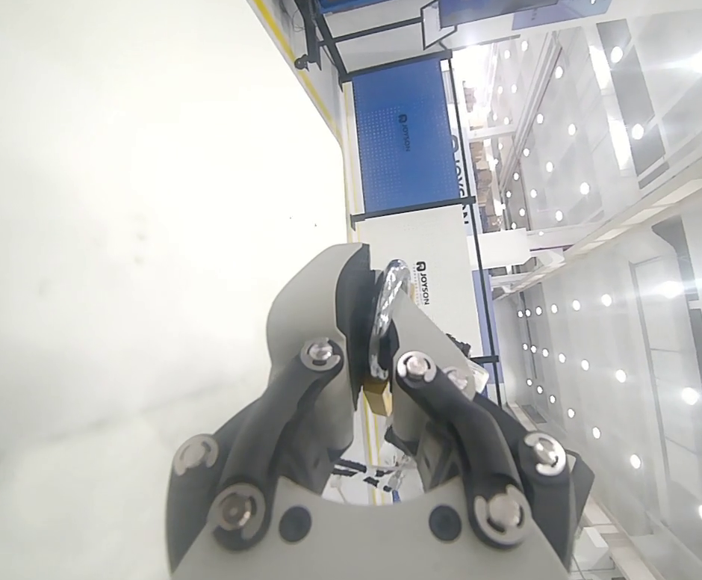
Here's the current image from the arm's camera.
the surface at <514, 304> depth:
716cm.
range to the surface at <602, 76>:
414cm.
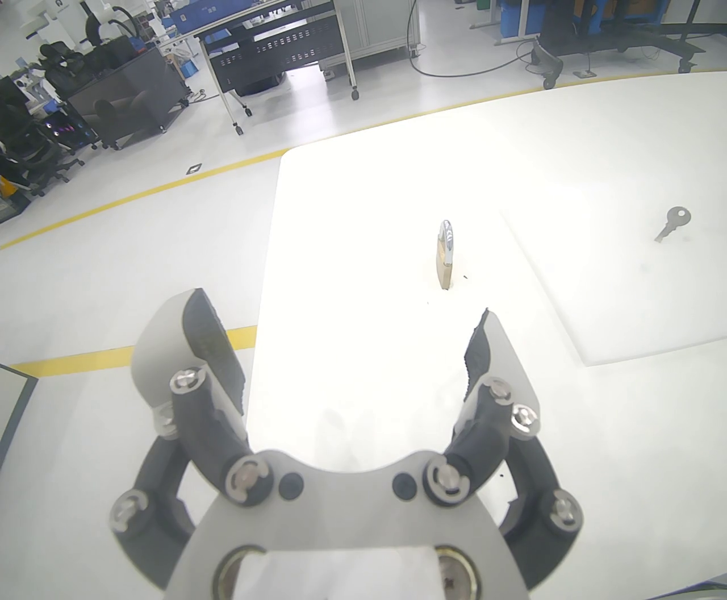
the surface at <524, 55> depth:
204cm.
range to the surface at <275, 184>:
180cm.
